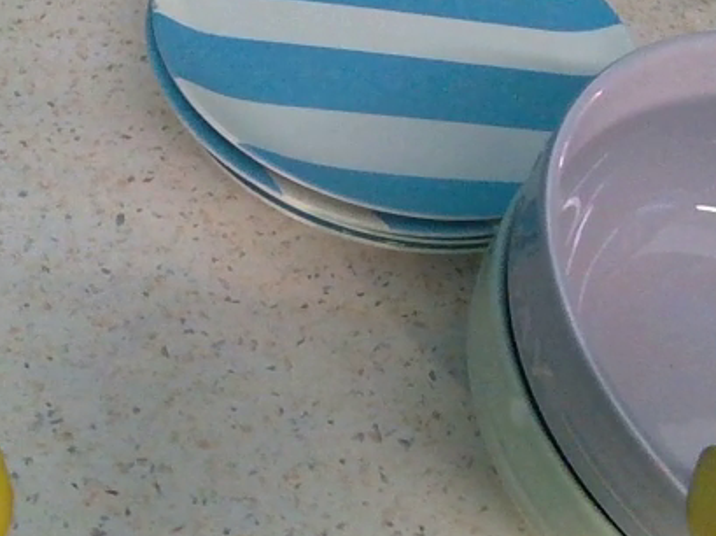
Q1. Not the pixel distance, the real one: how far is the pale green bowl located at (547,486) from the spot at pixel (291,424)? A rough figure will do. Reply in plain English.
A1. Estimated: 0.09 m.

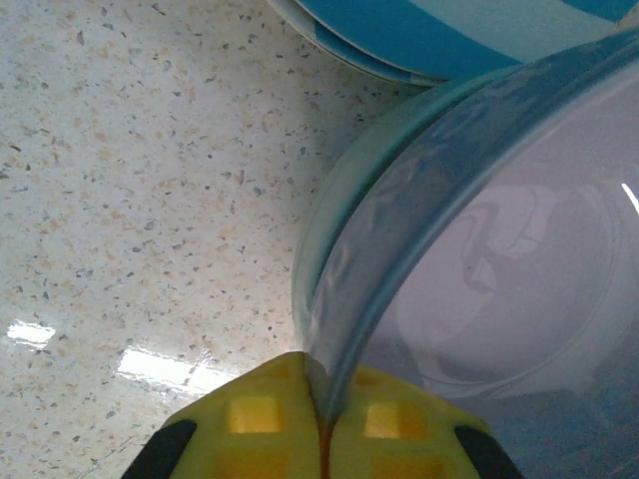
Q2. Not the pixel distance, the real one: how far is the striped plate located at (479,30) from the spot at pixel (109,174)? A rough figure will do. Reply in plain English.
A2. Estimated: 0.15 m.

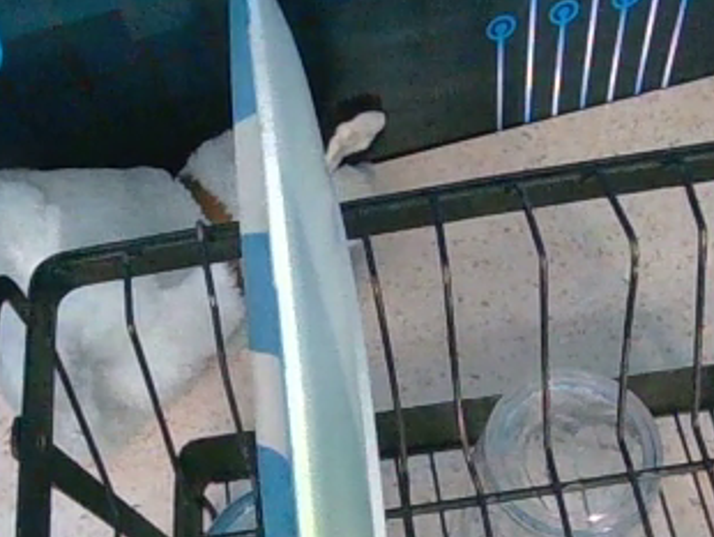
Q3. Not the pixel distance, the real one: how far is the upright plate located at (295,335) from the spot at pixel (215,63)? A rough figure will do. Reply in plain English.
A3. Estimated: 0.43 m.

